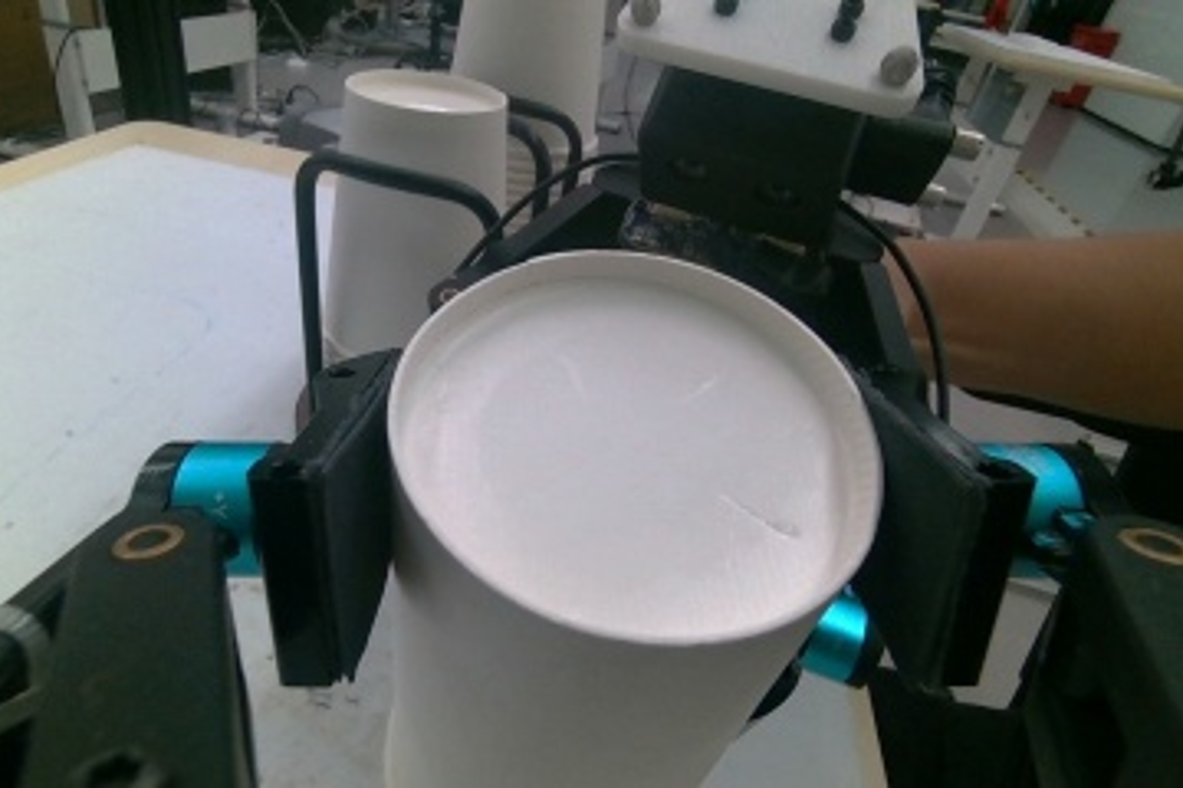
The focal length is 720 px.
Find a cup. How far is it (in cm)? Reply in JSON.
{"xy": [635, 458], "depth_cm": 8.3}
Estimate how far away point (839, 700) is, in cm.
23.6
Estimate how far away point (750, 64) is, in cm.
12.3
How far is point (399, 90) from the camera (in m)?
0.231
